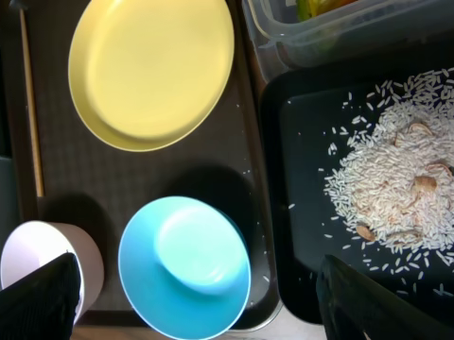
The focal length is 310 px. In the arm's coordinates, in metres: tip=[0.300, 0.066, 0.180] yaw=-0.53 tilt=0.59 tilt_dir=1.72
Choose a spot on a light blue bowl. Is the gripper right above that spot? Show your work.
Light blue bowl: pixel (183, 264)
Going straight down, the gripper lands at: (276, 215)
Gap right in the image: about -0.089 m
Gap up in the image: about -0.054 m
Image right, in the arm's axes = (cos(yaw), sin(yaw)) = (cos(-0.53), sin(-0.53)) = (0.863, -0.506)
Image up, in the arm's axes = (-sin(yaw), cos(yaw)) = (0.506, 0.863)
Move = gap right * image right + gap up * image up = -0.089 * (0.863, -0.506) + (-0.054) * (0.506, 0.863) = (-0.104, -0.002) m
Goal = tip + move = (0.300, 0.066) + (-0.104, -0.002) = (0.196, 0.064) m
Length of the move = sqrt((-0.104)^2 + (-0.002)^2) = 0.104 m
Lined up (within 0.02 m)? 0.104 >= 0.02, so no
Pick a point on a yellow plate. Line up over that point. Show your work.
Yellow plate: pixel (152, 50)
Going straight down, the gripper lands at: (276, 215)
Gap right in the image: about -0.124 m
Gap up in the image: about 0.159 m
Image right, in the arm's axes = (cos(yaw), sin(yaw)) = (cos(-0.53), sin(-0.53)) = (0.863, -0.506)
Image up, in the arm's axes = (-sin(yaw), cos(yaw)) = (0.506, 0.863)
Move = gap right * image right + gap up * image up = -0.124 * (0.863, -0.506) + 0.159 * (0.506, 0.863) = (-0.027, 0.200) m
Goal = tip + move = (0.300, 0.066) + (-0.027, 0.200) = (0.273, 0.266) m
Length of the move = sqrt((-0.027)^2 + 0.200^2) = 0.202 m
Already lined up (within 0.02 m)? 0.202 >= 0.02, so no
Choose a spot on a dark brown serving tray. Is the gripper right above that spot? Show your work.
Dark brown serving tray: pixel (104, 180)
Going straight down, the gripper lands at: (276, 215)
Gap right in the image: about -0.187 m
Gap up in the image: about 0.025 m
Image right, in the arm's axes = (cos(yaw), sin(yaw)) = (cos(-0.53), sin(-0.53)) = (0.863, -0.506)
Image up, in the arm's axes = (-sin(yaw), cos(yaw)) = (0.506, 0.863)
Move = gap right * image right + gap up * image up = -0.187 * (0.863, -0.506) + 0.025 * (0.506, 0.863) = (-0.149, 0.116) m
Goal = tip + move = (0.300, 0.066) + (-0.149, 0.116) = (0.151, 0.182) m
Length of the move = sqrt((-0.149)^2 + 0.116^2) = 0.189 m
Lined up (within 0.02 m)? 0.189 >= 0.02, so no
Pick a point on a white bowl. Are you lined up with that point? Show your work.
White bowl: pixel (41, 240)
Going straight down, the gripper lands at: (276, 215)
Gap right in the image: about -0.253 m
Gap up in the image: about -0.041 m
Image right, in the arm's axes = (cos(yaw), sin(yaw)) = (cos(-0.53), sin(-0.53)) = (0.863, -0.506)
Image up, in the arm's axes = (-sin(yaw), cos(yaw)) = (0.506, 0.863)
Move = gap right * image right + gap up * image up = -0.253 * (0.863, -0.506) + (-0.041) * (0.506, 0.863) = (-0.239, 0.093) m
Goal = tip + move = (0.300, 0.066) + (-0.239, 0.093) = (0.061, 0.159) m
Length of the move = sqrt((-0.239)^2 + 0.093^2) = 0.256 m
Lined up (within 0.02 m)? 0.256 >= 0.02, so no
